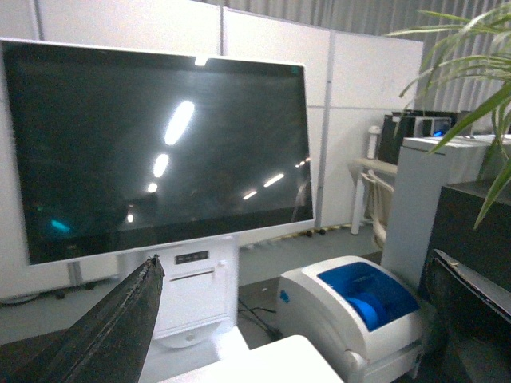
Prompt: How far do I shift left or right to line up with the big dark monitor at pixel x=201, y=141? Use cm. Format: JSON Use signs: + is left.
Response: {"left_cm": 8.2}

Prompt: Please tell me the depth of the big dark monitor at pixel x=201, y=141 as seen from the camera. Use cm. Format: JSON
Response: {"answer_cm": 38.5}

